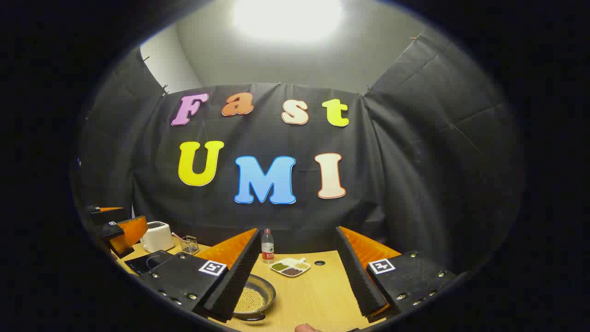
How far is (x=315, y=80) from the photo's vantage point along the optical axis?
2.259 m

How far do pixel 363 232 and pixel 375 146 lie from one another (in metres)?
0.594

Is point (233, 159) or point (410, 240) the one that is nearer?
point (410, 240)

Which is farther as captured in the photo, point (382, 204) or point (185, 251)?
point (382, 204)

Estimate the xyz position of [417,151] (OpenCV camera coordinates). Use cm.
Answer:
(60.8, -10.3, 55.2)

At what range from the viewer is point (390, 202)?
67.0cm

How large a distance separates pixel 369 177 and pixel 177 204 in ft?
3.971

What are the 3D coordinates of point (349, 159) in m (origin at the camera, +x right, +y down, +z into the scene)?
(0.328, -0.071, 0.861)

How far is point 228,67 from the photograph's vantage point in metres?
1.816

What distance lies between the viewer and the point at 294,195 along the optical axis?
803 millimetres

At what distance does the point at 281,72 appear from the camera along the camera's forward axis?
208.6cm

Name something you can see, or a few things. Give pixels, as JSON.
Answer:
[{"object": "table", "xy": [318, 295]}]

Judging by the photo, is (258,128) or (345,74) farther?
(345,74)

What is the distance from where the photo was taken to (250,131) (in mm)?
877

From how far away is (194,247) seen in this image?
0.552 meters

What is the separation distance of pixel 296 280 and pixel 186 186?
2.748 ft

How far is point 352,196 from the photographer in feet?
2.618

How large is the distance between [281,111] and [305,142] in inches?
12.18
